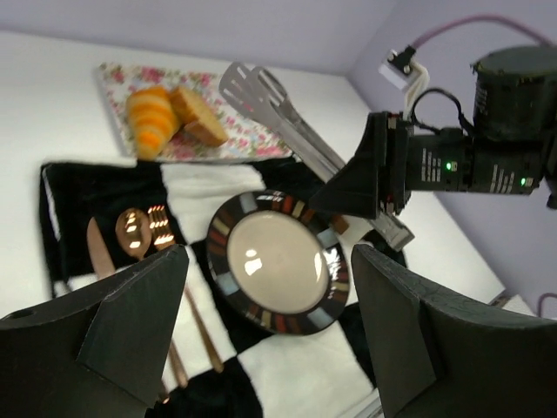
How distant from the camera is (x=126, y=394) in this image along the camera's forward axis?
0.301ft

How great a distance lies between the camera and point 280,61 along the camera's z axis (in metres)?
0.832

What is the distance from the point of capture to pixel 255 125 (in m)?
0.654

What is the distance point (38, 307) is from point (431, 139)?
0.316 m

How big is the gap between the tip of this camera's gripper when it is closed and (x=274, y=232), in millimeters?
359

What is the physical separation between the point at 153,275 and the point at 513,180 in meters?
0.298

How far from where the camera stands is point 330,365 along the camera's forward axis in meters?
0.433

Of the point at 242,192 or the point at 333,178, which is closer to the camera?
the point at 333,178

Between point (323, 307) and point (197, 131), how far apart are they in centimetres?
31.6

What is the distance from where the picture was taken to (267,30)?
740mm

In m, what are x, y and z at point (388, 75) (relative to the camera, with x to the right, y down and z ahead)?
(0.102, -0.131, 0.321)

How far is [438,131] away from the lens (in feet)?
1.040

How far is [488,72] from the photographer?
24.7 centimetres

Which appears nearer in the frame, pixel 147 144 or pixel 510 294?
pixel 147 144

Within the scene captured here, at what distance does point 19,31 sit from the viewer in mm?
518

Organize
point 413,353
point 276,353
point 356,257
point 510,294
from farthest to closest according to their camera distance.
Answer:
point 510,294 → point 276,353 → point 356,257 → point 413,353

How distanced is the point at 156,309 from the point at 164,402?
0.272 m

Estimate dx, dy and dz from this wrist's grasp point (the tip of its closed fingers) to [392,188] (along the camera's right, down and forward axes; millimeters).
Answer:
(111, -40, 170)

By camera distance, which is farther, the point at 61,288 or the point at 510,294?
the point at 510,294

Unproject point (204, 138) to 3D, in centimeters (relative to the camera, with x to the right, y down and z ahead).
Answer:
(-11.9, -11.7, 52.6)

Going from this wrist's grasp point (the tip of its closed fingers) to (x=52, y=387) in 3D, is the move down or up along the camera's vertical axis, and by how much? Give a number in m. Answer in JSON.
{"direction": "down", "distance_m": 0.017}

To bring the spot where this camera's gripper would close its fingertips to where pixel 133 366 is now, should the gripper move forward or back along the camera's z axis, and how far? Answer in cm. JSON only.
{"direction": "back", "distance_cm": 5.4}

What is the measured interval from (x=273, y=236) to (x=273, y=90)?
0.215m

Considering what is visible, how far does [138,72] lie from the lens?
1.912 ft

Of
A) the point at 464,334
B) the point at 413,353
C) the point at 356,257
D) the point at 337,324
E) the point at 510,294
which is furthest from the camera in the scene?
the point at 510,294

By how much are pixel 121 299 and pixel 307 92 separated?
2.675 feet

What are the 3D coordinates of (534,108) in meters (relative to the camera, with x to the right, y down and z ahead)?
(0.187, -0.078, 0.248)
